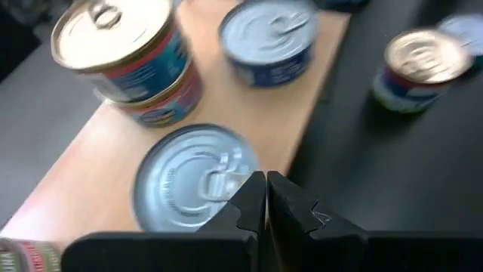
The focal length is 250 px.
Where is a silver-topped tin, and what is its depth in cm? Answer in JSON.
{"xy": [192, 177], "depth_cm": 16.0}
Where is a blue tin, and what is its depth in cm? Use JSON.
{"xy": [268, 38], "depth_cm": 20.6}
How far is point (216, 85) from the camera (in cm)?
23.1
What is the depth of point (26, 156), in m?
1.464
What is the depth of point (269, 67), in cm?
19.5
